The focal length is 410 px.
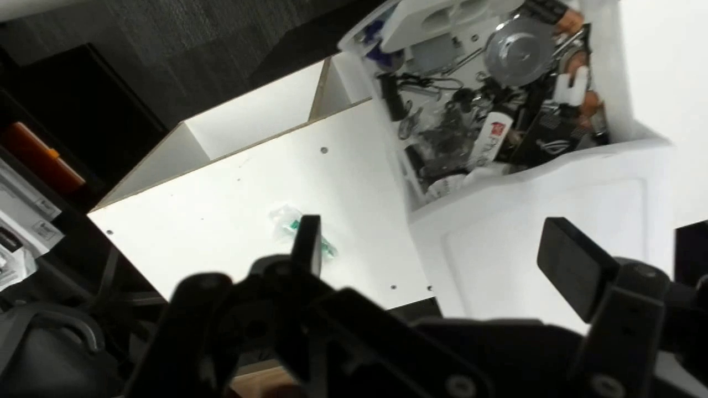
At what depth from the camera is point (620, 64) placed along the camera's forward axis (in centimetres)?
25.0

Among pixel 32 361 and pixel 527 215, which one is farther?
pixel 32 361

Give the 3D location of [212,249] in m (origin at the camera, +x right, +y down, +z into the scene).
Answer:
(-0.183, 0.062, 0.517)

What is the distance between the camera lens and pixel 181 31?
1.121 meters

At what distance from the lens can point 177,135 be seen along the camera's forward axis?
0.711 meters

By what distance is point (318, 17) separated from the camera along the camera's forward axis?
109.2cm

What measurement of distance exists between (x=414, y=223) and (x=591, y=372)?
0.215m

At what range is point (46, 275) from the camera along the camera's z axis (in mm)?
1405

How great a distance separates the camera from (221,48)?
1144 mm

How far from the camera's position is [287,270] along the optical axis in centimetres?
11.4

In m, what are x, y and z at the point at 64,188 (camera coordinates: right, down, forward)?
(-0.669, -0.030, 0.933)

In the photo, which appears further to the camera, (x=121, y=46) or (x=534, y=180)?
(x=121, y=46)

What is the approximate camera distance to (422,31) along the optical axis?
0.807ft

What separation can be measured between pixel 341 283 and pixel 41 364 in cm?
93.9

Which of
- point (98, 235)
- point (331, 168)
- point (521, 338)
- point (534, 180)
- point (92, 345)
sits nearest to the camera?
point (521, 338)

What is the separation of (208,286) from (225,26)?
46.11 inches

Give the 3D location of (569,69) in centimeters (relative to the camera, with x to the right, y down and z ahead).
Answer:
(14.6, -9.0, 27.7)

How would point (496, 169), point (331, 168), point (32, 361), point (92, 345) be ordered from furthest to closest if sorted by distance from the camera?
1. point (92, 345)
2. point (32, 361)
3. point (331, 168)
4. point (496, 169)

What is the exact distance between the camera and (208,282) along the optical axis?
10.5cm

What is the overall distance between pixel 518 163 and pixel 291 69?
0.509 meters

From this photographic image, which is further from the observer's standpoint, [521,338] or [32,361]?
[32,361]

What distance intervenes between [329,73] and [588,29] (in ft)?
1.311

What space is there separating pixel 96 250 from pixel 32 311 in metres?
0.467
